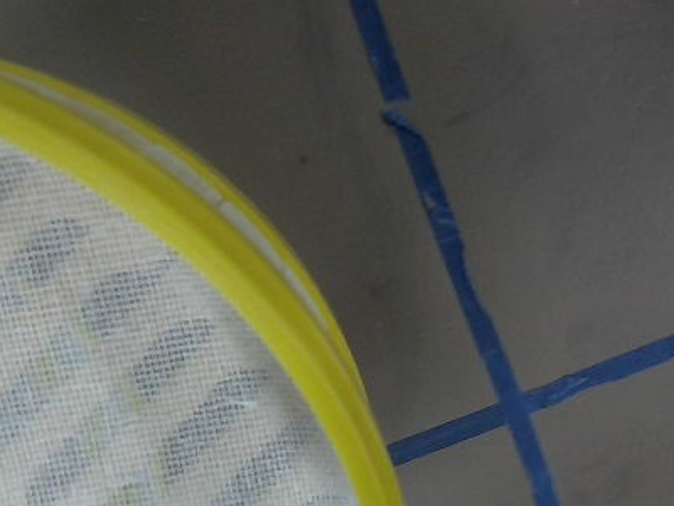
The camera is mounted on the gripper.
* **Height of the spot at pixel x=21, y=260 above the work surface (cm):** 16.2
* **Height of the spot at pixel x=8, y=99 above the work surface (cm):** 19.5
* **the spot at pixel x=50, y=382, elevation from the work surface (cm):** 15.9
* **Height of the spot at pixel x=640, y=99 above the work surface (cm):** 0.0
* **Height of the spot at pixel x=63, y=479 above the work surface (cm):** 15.6
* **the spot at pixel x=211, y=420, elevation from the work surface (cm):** 16.1
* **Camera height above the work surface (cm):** 31.2
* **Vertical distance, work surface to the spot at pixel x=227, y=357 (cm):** 16.3
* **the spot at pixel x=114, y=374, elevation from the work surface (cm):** 16.0
